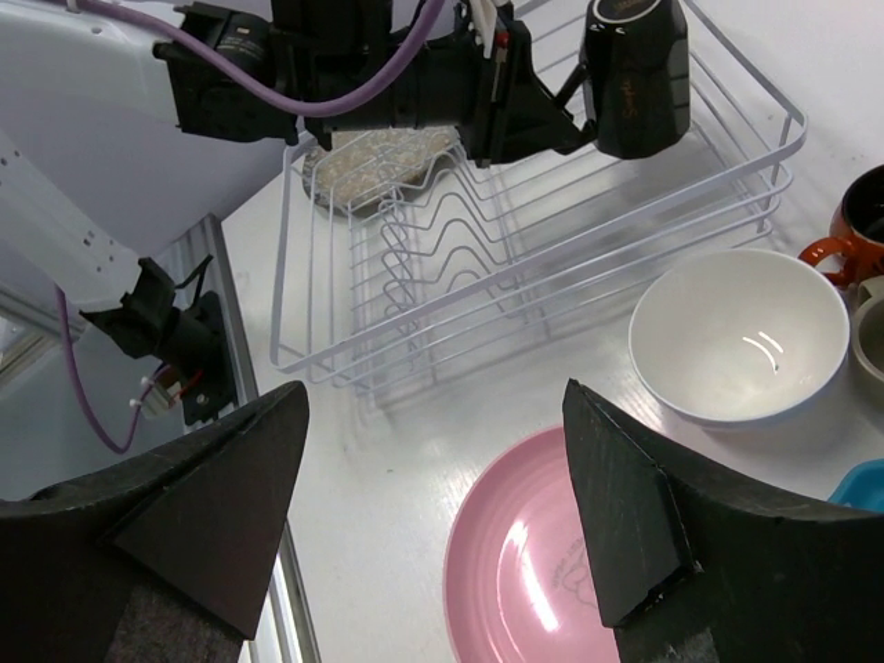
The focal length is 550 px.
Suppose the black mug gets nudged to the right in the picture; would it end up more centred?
no
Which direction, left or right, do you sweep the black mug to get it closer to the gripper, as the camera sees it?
left
